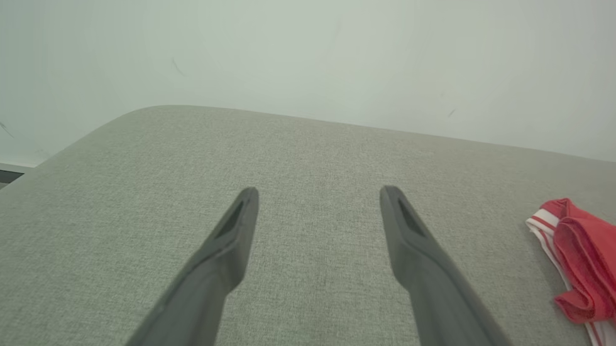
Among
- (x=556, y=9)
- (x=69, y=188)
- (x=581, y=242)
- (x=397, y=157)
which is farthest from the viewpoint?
(x=556, y=9)

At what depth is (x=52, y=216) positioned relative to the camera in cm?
25.8

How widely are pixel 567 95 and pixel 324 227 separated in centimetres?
66.2

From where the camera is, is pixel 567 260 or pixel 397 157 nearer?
pixel 567 260

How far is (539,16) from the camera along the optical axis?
0.546 meters

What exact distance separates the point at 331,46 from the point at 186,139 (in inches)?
14.00

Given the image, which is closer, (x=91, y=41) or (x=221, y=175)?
(x=221, y=175)

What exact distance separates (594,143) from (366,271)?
0.746 metres

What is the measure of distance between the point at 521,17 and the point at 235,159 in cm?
58.6

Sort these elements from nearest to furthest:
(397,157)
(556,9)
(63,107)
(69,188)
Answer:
1. (69,188)
2. (397,157)
3. (556,9)
4. (63,107)

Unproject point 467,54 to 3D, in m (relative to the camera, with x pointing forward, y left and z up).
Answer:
(0.587, -0.310, 0.231)

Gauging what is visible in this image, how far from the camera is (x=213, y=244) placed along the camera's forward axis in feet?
0.271

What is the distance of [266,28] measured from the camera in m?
0.593

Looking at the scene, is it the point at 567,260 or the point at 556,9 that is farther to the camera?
the point at 556,9

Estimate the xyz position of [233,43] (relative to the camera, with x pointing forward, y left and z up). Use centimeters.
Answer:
(60.9, 14.6, 25.5)

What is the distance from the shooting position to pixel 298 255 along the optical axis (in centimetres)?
23.3

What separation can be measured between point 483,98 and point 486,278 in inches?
20.15

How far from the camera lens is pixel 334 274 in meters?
0.222

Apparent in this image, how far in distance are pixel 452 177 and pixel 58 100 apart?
82.7cm

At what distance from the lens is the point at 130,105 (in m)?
0.683

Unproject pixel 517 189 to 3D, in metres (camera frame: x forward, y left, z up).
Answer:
(0.342, -0.242, -0.019)

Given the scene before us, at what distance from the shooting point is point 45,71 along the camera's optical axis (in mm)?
661

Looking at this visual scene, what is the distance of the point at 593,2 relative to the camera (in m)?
0.528
